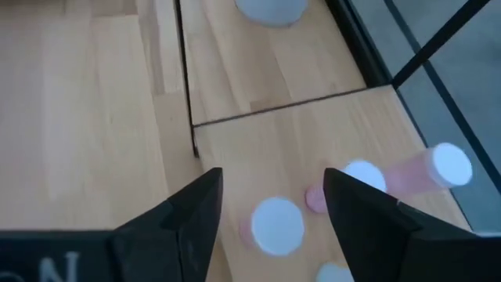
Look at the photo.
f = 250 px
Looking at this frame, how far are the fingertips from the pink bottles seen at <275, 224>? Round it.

1 inch

